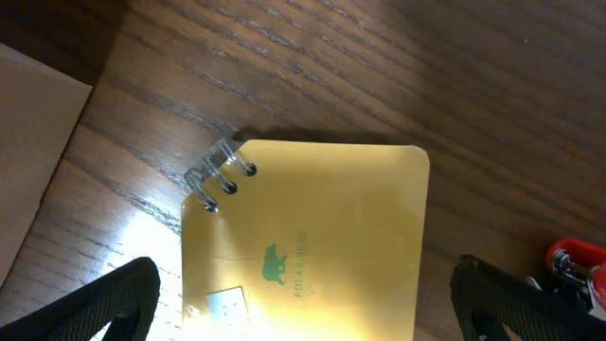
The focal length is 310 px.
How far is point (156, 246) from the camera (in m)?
0.113
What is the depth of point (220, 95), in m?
0.110
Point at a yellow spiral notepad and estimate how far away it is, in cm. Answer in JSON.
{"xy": [312, 227], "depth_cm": 10.2}
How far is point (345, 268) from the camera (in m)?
0.103
